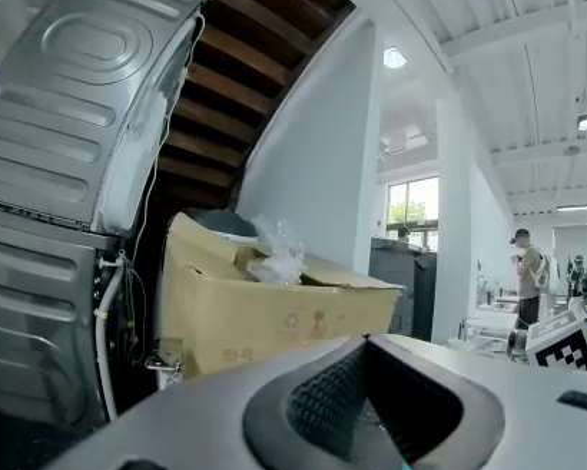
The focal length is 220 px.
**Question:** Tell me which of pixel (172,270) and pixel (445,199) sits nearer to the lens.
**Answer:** pixel (172,270)

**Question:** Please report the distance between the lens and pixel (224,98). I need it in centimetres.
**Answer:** 153 cm

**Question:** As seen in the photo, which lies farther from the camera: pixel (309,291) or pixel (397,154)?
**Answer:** pixel (397,154)

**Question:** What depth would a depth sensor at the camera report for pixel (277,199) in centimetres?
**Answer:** 154 cm

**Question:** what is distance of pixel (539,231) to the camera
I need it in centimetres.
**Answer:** 322 cm

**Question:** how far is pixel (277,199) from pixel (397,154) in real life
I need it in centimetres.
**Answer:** 250 cm

